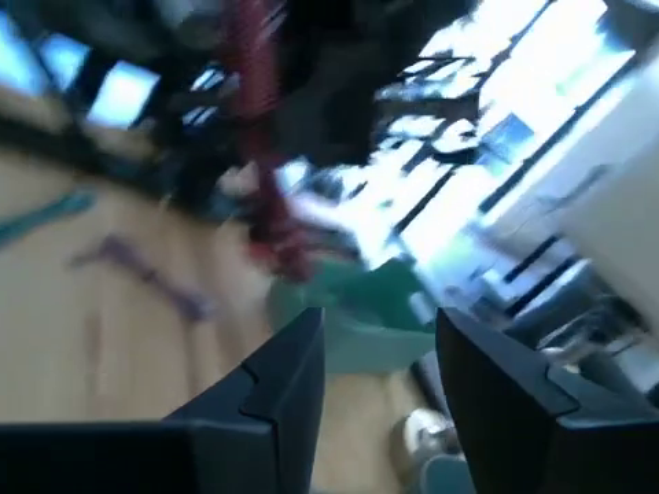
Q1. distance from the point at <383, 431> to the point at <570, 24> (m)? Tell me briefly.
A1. Estimated: 4.41 m.

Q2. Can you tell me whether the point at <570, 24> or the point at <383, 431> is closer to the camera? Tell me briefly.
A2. Should be the point at <383, 431>.

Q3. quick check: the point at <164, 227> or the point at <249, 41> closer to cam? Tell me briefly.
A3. The point at <249, 41>, by the look of it.

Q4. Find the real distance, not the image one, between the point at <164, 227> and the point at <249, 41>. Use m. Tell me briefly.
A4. Somewhere around 0.48 m.

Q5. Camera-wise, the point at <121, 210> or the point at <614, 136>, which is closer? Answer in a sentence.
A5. It looks like the point at <121, 210> is nearer.

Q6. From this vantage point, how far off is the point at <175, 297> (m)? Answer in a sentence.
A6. The point at <175, 297> sits about 0.56 m away.

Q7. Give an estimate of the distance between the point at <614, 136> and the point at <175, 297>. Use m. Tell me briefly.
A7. roughly 4.57 m

